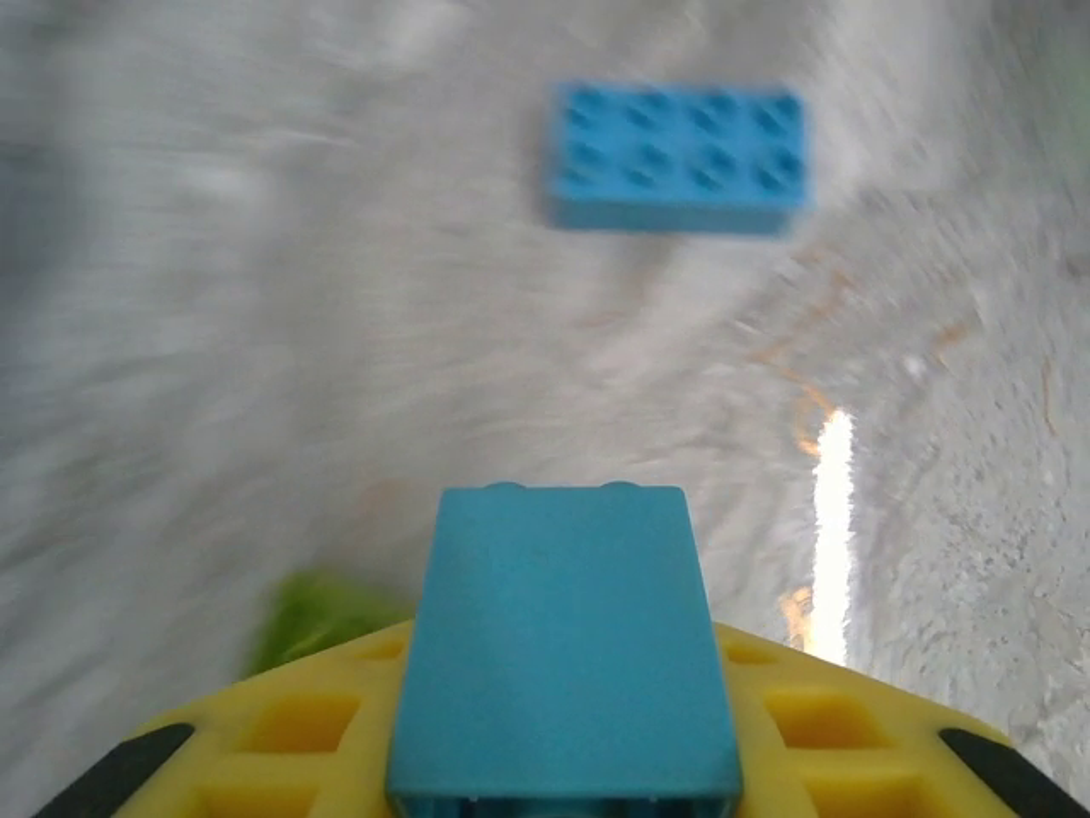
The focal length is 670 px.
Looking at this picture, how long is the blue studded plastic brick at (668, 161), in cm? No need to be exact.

6cm

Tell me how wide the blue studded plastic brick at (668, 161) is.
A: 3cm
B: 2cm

A

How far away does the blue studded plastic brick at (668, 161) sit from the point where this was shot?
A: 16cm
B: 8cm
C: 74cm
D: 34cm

A

